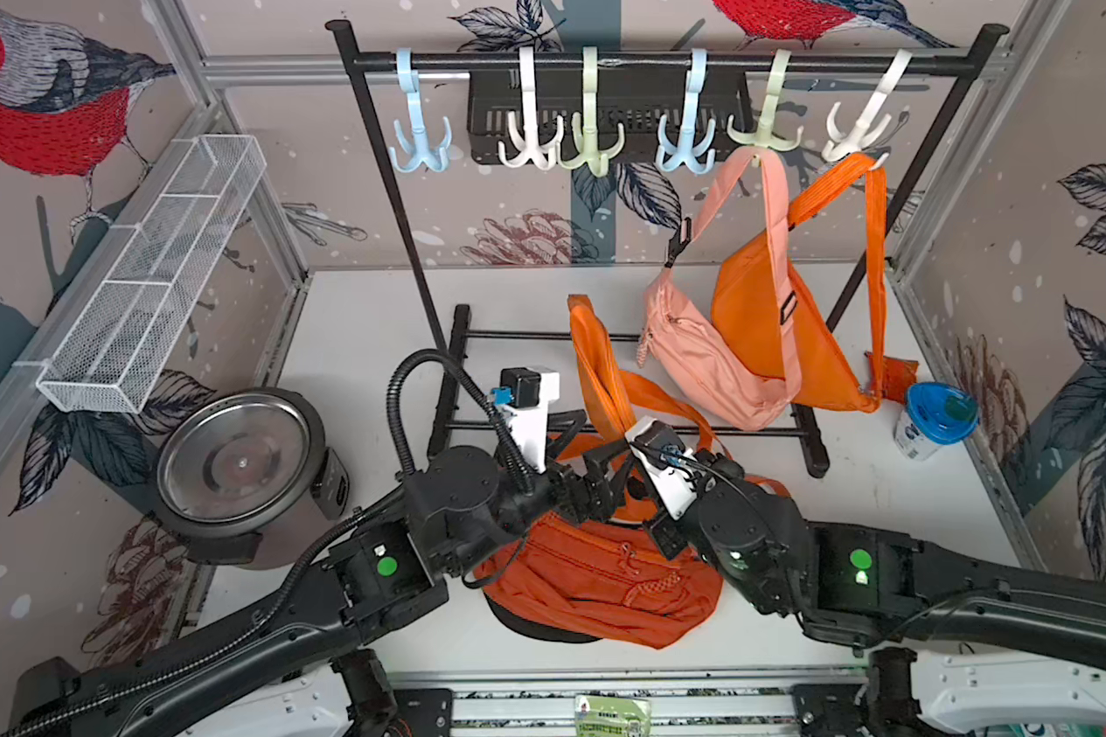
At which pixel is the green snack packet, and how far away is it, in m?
(612, 732), 0.731 m
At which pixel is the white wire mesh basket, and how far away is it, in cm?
(166, 251), 82.5 cm
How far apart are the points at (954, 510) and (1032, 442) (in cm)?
15.1
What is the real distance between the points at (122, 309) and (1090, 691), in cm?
102.2
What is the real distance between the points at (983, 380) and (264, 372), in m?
1.228
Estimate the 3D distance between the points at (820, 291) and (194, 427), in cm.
86.7
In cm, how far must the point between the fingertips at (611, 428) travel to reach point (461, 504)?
21.7
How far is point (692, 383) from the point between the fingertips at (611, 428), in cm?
32.4
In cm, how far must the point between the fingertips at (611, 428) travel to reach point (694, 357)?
32.6
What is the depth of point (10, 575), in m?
0.639
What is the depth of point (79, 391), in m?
0.684
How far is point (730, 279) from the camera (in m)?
0.909
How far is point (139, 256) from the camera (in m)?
0.784
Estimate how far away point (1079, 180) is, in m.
0.806
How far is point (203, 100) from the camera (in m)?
0.964
